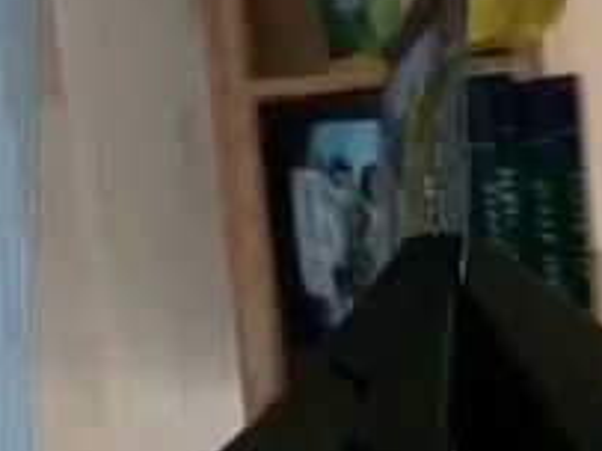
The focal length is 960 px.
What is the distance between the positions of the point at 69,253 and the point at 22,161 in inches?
1.15

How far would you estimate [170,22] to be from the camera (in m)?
0.269

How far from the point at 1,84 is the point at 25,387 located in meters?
0.085

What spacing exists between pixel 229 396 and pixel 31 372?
0.056 m

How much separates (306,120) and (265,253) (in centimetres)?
3.3

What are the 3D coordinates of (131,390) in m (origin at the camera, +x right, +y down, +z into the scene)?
(-0.047, 0.045, 0.281)

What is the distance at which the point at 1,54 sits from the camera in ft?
0.895

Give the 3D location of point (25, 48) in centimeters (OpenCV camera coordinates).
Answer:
(-7.7, -5.0, 27.2)

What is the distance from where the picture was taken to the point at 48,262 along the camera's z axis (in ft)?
0.913

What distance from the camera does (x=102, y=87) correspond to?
0.272 metres

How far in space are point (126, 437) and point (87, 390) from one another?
0.056ft

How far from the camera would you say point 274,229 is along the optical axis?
0.239 metres

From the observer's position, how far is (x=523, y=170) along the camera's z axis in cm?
19.9

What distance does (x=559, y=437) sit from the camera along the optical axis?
65 mm

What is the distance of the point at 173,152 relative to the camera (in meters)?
0.273

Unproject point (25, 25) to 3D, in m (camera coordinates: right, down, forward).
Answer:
(-0.077, -0.057, 0.271)

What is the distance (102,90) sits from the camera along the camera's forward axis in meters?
0.272

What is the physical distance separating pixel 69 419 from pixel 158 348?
3.2 centimetres
